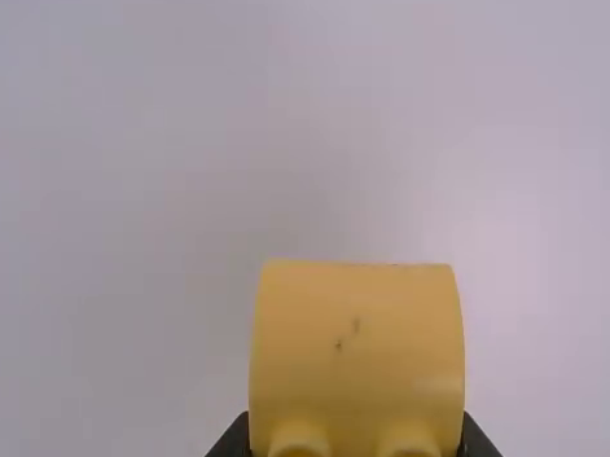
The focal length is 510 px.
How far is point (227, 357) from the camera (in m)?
0.204
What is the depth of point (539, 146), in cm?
19.4
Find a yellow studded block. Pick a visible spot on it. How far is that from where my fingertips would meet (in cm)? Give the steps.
Where the fingertips would meet: at (344, 440), depth ≈ 9.5 cm
Yellow studded block: at (358, 363), depth ≈ 7.4 cm
Ahead = object depth - fingertip depth = 7.4 - 9.5 = -2.1 cm
Right of the fingertips ≈ 0.2 cm
Down from the fingertips ≈ -1.9 cm
Distance = √(ahead² + right² + down²) = √((-2.1)² + 0.2² + (-1.9)²) = 2.8 cm
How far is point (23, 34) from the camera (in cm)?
19.9
